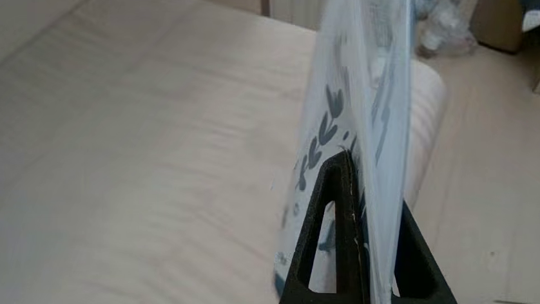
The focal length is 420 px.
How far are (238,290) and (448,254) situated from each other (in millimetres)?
960

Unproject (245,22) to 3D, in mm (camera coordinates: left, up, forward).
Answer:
(22, 124, 422)

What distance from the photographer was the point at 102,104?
13.89 inches

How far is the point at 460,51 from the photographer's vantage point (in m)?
1.59

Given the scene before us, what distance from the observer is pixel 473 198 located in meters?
1.16

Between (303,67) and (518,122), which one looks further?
(518,122)

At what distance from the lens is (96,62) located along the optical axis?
386mm

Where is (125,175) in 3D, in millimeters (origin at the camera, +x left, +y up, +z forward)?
(99, -17, 306)

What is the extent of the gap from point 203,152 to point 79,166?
3.39 inches

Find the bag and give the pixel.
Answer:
(363,90)

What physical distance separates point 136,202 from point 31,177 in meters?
0.08

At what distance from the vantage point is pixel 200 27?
41.7 centimetres

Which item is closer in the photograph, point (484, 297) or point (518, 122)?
point (484, 297)

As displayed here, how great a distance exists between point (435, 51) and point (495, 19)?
0.778ft

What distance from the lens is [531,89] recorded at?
1436mm

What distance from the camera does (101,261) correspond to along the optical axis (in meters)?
0.27

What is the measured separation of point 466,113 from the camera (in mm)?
1363
